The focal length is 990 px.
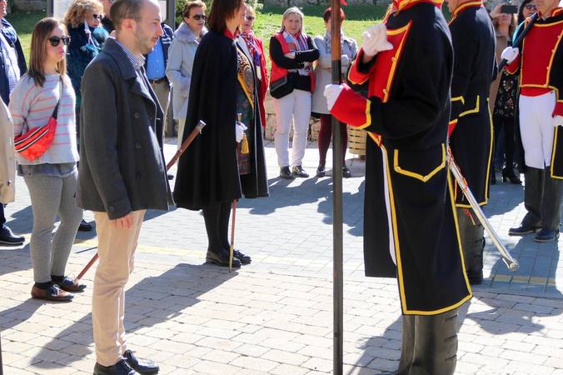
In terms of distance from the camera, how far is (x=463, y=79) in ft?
20.1

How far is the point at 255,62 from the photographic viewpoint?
29.0ft

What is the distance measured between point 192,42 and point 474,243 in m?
4.16

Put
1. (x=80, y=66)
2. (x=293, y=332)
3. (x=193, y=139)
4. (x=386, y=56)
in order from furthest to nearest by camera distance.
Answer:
(x=80, y=66), (x=193, y=139), (x=293, y=332), (x=386, y=56)

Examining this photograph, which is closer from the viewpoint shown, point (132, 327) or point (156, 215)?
point (132, 327)

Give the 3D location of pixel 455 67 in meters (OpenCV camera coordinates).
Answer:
(1.07, -0.74, 6.17)

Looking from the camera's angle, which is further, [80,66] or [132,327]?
[80,66]

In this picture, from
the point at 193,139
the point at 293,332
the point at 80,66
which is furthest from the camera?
the point at 80,66

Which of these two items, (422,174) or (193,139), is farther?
(193,139)

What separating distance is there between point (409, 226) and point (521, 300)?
7.58 feet

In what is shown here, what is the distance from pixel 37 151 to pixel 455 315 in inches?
118

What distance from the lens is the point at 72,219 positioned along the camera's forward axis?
632cm

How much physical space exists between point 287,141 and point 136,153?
6.50 meters

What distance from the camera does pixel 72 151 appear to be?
6445mm

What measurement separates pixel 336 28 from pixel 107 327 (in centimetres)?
176

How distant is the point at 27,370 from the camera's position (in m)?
4.88

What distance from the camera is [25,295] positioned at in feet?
20.4

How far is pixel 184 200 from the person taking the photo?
23.3ft

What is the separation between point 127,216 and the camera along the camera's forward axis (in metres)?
4.54

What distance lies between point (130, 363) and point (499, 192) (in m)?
6.40

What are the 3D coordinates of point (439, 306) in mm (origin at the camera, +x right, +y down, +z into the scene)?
(691, 521, 4417)

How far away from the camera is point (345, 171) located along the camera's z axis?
1131cm

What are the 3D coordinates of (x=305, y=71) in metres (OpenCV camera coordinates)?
(0.27, -1.31, 11.20)
